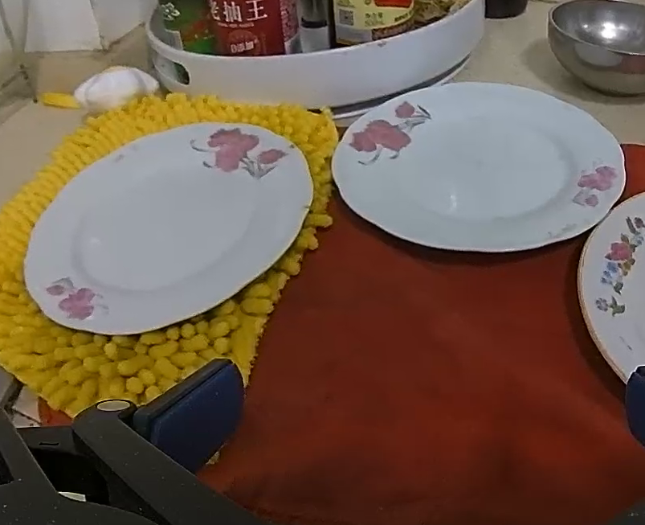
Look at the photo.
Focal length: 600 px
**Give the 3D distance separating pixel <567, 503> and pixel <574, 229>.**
Roughly 14.4 cm

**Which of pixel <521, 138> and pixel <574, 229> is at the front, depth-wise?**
Pixel <574, 229>

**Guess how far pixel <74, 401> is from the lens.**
Roughly 25.9 cm

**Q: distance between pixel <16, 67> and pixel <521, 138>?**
Roughly 46.8 cm

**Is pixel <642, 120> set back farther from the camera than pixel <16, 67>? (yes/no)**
No

